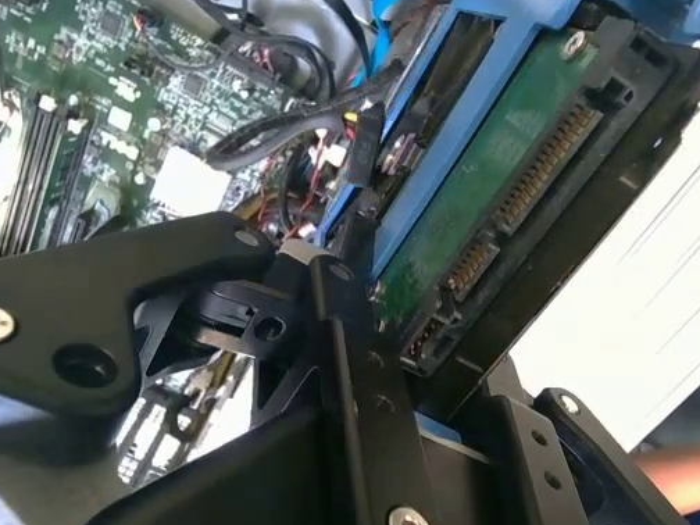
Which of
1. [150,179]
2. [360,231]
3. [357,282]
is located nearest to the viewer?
[357,282]

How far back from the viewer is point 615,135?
8.7 cm

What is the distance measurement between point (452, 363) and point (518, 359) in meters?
0.384

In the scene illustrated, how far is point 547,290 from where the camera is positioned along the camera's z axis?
97mm

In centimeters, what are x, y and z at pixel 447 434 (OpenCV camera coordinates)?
(1.9, 3.4, 10.5)

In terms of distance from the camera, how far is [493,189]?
0.100 metres

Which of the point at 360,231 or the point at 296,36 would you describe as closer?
the point at 360,231

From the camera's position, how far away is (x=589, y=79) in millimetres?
87

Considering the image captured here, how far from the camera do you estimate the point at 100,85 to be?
372mm

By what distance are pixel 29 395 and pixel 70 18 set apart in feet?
1.208

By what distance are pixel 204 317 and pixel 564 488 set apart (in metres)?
0.068

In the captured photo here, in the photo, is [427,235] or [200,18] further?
[200,18]

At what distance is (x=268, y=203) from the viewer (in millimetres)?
337

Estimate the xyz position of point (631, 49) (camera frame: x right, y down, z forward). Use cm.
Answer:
(4.3, -3.3, 8.4)

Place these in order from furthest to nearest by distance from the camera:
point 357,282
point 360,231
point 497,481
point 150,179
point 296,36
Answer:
point 150,179
point 296,36
point 360,231
point 357,282
point 497,481

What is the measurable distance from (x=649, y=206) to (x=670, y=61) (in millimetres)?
360

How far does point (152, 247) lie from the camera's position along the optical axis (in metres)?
0.091

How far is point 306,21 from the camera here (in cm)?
35.5

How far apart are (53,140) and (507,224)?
37.7cm

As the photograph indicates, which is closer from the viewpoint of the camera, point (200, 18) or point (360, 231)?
point (360, 231)

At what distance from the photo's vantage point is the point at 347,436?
0.232 feet

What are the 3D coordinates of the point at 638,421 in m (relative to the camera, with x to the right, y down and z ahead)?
(0.267, 0.147, 0.484)

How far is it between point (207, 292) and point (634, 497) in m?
0.083
